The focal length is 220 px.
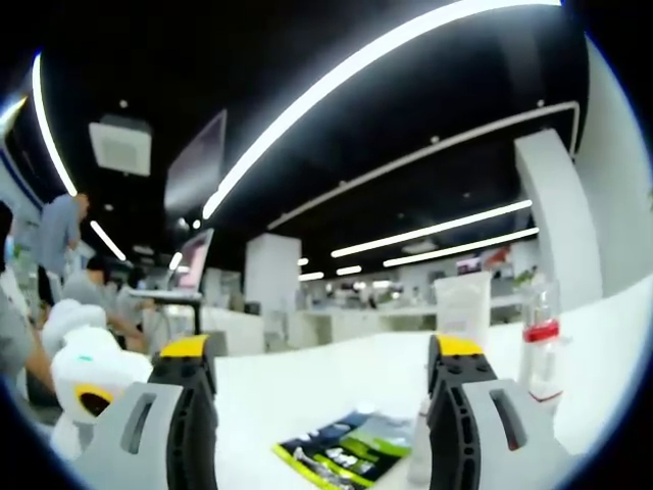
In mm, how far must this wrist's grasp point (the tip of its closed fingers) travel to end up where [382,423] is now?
204

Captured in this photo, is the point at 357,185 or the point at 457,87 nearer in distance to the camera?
the point at 457,87

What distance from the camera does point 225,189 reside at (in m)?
2.970

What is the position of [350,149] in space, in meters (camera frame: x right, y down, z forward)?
(0.371, -1.283, 2.706)

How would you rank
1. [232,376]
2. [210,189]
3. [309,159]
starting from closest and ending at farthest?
[232,376] → [210,189] → [309,159]

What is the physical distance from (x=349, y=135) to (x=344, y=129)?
4.66 inches

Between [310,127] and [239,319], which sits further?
[310,127]

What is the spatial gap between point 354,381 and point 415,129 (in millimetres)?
2733

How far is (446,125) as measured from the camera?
80.79 inches

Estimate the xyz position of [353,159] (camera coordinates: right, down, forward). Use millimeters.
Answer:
(434, -1207, 2888)

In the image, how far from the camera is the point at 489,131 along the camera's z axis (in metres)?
1.750

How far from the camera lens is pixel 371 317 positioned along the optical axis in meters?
2.638

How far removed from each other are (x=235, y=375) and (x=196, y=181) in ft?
2.359

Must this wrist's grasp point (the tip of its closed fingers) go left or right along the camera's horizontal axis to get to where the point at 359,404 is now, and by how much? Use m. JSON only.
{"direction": "right", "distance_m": 0.047}

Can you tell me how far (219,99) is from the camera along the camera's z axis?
179.9 centimetres

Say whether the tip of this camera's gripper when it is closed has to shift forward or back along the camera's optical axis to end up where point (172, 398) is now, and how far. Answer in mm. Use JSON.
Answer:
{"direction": "back", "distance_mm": 81}

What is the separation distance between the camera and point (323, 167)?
308.0cm

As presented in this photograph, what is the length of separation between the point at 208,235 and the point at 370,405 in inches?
29.35

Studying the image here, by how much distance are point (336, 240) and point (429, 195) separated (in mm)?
2509

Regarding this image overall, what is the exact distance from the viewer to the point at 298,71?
1.608 m

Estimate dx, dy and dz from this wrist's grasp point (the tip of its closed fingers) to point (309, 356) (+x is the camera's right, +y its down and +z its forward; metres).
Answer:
(-0.052, 0.293, 0.485)

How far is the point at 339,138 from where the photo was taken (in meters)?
2.522

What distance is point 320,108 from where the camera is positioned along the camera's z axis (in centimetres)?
207.9

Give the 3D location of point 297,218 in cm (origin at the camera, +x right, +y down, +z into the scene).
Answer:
(-53.7, -55.0, 454.3)

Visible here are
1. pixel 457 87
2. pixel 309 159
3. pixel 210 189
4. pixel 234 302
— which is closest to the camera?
pixel 210 189

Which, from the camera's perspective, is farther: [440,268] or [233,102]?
[440,268]

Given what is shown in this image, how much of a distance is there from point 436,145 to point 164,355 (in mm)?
2875
